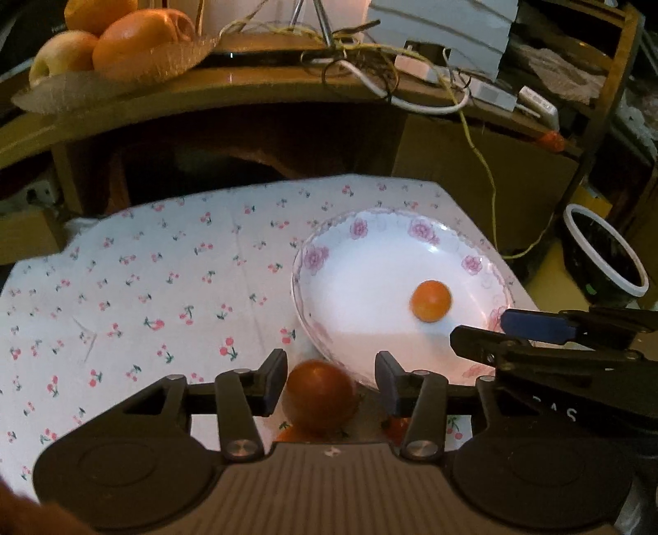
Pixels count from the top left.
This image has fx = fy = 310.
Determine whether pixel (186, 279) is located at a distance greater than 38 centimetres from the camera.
No.
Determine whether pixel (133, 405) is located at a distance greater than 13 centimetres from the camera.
No.
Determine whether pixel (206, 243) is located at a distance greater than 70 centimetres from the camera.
No.
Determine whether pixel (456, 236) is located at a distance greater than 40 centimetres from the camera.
No.
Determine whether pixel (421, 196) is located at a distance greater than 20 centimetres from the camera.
Yes.
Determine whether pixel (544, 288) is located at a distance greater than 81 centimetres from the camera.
No.
